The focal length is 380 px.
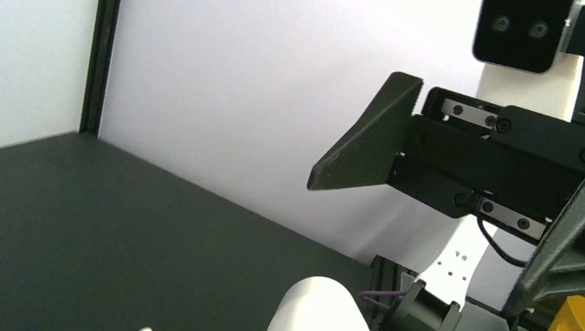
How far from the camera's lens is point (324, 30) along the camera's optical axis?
0.68 m

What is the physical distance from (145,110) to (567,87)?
0.80 m

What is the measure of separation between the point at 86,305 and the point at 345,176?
42.0 cm

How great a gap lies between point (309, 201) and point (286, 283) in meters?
0.21

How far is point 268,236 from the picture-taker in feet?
2.40

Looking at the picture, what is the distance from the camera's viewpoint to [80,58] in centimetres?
79.6

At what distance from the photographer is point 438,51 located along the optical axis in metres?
0.64

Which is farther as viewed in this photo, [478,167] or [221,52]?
[221,52]

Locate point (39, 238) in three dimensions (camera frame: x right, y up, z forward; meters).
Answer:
(-0.349, -0.101, 0.536)

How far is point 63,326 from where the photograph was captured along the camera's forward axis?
16.98 inches

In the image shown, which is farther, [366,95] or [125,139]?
[125,139]

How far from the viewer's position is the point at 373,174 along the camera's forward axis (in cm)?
21.3

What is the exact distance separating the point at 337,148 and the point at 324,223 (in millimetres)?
621

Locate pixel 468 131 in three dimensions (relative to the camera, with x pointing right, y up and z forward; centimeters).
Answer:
(10.2, 2.0, 21.2)

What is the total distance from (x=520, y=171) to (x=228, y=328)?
0.43 meters

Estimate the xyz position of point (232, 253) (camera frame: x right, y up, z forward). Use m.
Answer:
(-0.101, -0.150, 0.647)

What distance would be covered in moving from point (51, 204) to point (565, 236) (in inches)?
26.60

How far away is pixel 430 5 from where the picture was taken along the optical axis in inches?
24.50

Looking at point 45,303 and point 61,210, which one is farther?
point 61,210

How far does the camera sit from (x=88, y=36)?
2.586ft

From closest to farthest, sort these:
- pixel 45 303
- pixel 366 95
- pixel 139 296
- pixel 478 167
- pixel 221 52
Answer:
pixel 478 167, pixel 45 303, pixel 139 296, pixel 366 95, pixel 221 52

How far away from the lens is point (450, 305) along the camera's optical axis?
437mm

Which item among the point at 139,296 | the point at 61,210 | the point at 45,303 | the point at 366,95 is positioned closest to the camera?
the point at 45,303
